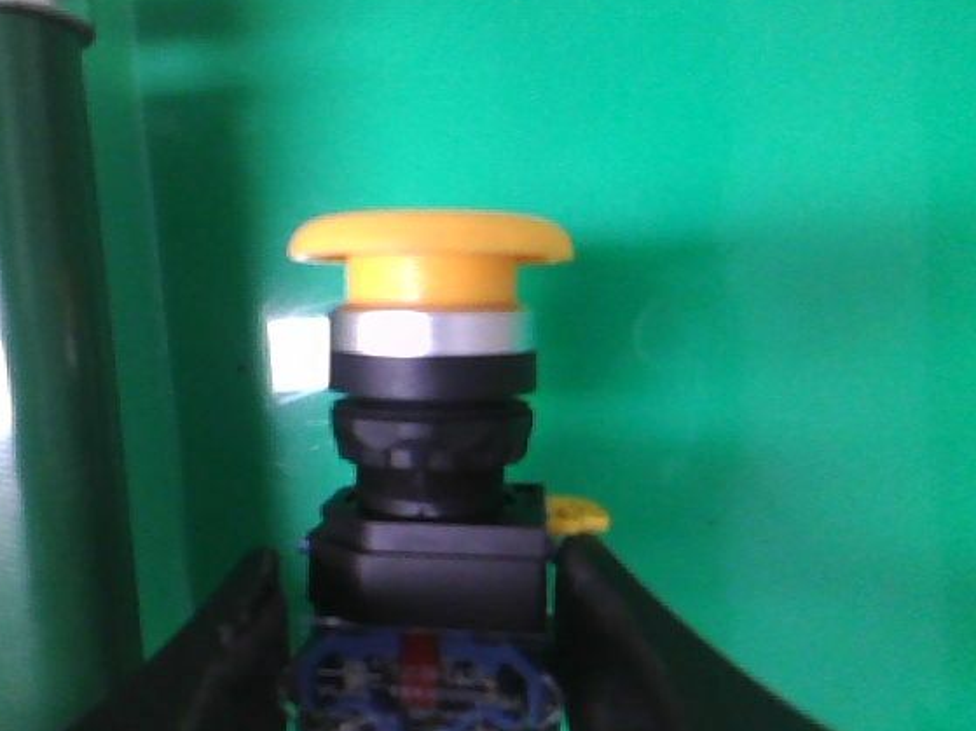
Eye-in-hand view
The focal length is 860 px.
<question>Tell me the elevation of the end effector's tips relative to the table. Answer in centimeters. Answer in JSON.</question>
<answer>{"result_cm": 6.9}</answer>
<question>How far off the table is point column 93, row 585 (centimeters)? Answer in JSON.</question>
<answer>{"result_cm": 6.0}</answer>
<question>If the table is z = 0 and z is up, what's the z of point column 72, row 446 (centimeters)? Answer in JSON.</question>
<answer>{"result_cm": 6.1}</answer>
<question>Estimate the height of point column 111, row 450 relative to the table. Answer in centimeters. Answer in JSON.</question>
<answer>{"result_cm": 5.4}</answer>
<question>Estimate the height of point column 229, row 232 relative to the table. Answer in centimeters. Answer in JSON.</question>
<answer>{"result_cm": 0.0}</answer>
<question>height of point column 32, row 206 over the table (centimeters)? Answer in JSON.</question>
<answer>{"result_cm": 6.2}</answer>
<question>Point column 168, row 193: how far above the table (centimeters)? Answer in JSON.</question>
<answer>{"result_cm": 0.0}</answer>
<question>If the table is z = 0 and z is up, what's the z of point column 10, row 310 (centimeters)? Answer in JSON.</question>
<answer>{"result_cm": 6.5}</answer>
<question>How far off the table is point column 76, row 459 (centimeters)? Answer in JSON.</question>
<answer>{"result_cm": 6.0}</answer>
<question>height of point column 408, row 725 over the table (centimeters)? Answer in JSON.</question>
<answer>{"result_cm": 8.4}</answer>
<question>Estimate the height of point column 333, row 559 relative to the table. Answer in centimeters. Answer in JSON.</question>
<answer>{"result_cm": 8.0}</answer>
